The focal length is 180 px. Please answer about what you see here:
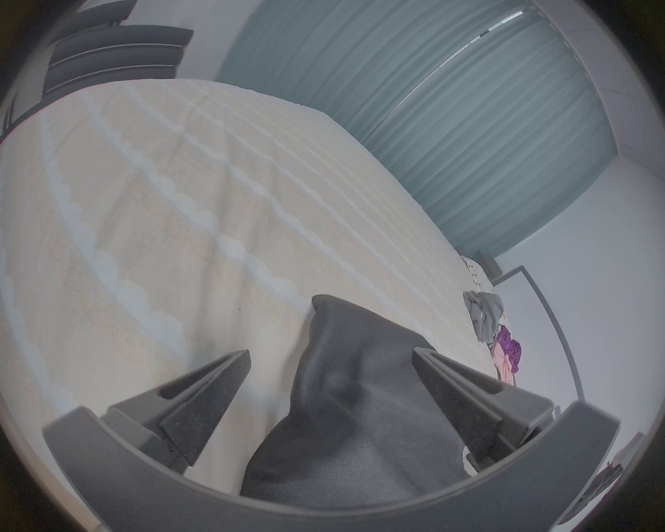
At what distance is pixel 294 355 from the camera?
0.12 metres

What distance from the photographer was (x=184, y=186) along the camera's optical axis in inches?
4.75

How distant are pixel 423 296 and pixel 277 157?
13.64 inches

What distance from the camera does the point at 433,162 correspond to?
3.890 ft

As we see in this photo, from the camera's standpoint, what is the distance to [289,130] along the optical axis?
1.131 ft

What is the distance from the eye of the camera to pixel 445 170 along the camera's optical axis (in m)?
1.19

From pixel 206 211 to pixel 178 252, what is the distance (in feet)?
0.15

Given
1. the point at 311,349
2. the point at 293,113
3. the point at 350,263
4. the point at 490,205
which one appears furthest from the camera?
the point at 490,205

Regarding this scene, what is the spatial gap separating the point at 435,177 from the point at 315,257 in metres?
1.54

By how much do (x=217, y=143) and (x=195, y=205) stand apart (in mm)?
119

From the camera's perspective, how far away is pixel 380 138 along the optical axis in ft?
3.91

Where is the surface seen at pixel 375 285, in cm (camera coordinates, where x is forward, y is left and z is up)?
(23.1, -5.8, -2.5)

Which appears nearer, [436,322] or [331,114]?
[436,322]

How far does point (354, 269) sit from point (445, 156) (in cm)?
152.0

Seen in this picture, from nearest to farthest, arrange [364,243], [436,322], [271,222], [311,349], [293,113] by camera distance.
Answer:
[311,349], [271,222], [364,243], [436,322], [293,113]

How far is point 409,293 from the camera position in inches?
11.25

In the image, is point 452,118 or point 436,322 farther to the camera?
point 452,118

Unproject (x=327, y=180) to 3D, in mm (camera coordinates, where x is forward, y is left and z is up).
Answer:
(306, 8, 154)

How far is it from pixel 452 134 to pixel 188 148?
162.8 centimetres

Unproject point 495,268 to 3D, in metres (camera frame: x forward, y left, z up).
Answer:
(1.348, -1.569, -0.024)

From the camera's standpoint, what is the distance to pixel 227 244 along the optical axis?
127mm

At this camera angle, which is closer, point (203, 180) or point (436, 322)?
point (203, 180)

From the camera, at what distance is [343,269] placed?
203mm
